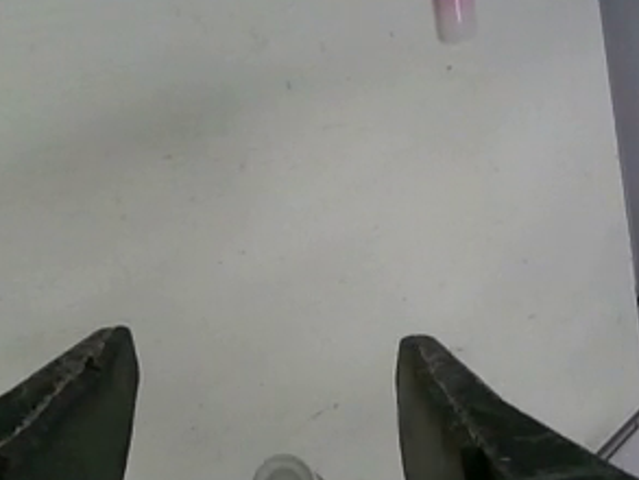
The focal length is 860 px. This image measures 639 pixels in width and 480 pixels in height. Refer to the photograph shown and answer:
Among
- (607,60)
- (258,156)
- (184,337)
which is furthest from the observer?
(607,60)

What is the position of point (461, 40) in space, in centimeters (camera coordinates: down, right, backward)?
(-11.4, 8.1, -49.4)

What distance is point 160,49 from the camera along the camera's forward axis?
1.145 ft

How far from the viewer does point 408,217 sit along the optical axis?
18.38 inches

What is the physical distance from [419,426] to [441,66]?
39.7 cm

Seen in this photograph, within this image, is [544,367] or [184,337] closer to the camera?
[184,337]

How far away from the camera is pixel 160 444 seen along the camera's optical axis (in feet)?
1.16

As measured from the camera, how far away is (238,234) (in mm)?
381

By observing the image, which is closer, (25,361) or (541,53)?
(25,361)

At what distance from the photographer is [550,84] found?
570mm

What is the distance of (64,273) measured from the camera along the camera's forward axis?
1.051 feet

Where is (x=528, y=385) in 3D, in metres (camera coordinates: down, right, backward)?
(0.095, 0.136, -0.561)

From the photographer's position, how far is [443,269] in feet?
1.61

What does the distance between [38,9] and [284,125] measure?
12.8 centimetres

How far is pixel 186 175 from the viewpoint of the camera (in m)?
0.36

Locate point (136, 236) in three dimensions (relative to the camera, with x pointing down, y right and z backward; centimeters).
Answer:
(-0.1, -7.4, -34.3)

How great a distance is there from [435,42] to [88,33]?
0.22 m

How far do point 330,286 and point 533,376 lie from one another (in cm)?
20.6

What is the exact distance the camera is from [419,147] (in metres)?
0.47

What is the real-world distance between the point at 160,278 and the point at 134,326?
0.89 inches

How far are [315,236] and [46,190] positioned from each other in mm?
143

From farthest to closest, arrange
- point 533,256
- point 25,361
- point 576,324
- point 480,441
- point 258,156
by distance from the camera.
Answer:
point 576,324
point 533,256
point 258,156
point 25,361
point 480,441

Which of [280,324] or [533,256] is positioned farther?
[533,256]
